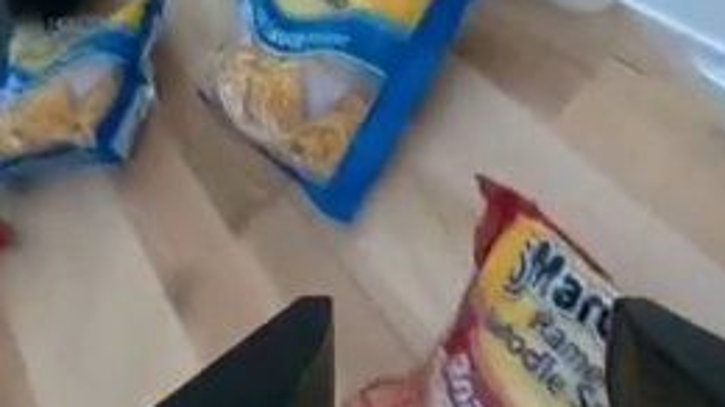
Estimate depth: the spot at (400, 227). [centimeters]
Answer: around 37.4 cm
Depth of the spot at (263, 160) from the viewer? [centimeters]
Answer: around 44.3 cm
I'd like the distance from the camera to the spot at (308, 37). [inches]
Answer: around 15.6 in
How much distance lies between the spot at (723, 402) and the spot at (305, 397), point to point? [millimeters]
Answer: around 37 mm
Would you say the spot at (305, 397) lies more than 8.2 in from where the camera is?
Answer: no
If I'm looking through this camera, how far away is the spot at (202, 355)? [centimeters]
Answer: around 40.3 cm
